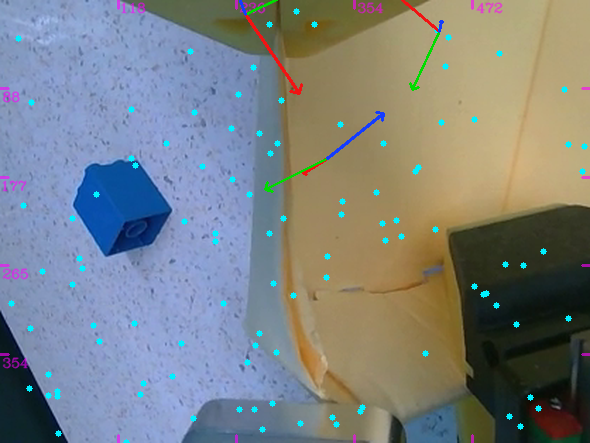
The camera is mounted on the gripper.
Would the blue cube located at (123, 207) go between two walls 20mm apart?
no
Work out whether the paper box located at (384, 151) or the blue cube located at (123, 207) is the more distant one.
I think the blue cube.
